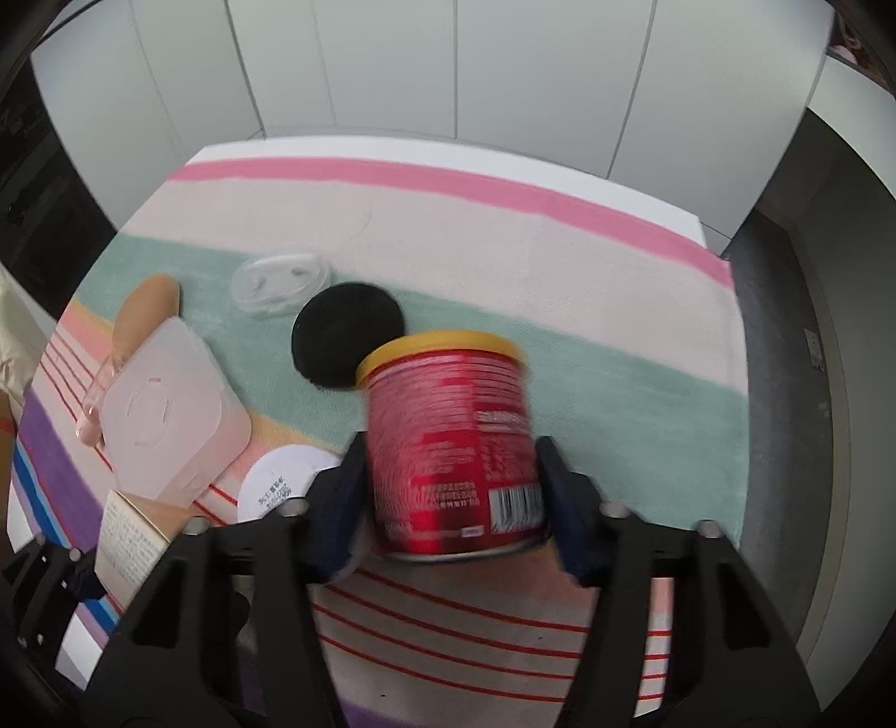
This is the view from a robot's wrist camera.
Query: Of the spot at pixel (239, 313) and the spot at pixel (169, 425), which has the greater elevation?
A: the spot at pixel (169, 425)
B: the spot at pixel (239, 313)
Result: A
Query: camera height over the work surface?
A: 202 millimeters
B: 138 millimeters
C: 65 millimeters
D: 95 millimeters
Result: B
